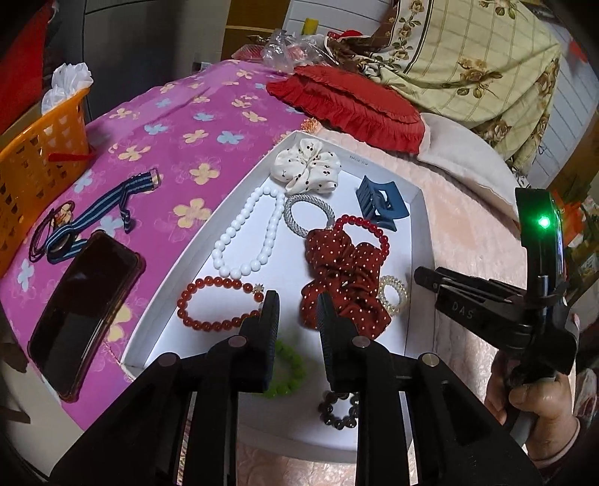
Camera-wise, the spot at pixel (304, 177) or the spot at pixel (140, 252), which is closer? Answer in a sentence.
In this photo, of the spot at pixel (304, 177) and the spot at pixel (140, 252), the one closer to the camera is the spot at pixel (140, 252).
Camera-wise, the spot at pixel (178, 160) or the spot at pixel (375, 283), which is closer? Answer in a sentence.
In this photo, of the spot at pixel (178, 160) and the spot at pixel (375, 283), the one closer to the camera is the spot at pixel (375, 283).
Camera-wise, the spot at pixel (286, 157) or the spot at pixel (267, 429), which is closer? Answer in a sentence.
In this photo, of the spot at pixel (286, 157) and the spot at pixel (267, 429), the one closer to the camera is the spot at pixel (267, 429).
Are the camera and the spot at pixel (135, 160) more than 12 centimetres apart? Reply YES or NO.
YES
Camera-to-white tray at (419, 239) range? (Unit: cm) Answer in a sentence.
The camera is separated from the white tray at (419, 239) by 25.4 centimetres.
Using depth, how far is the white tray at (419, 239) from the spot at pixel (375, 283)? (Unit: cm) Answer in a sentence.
The 3D distance between the white tray at (419, 239) and the spot at pixel (375, 283) comes to 11.1 centimetres.
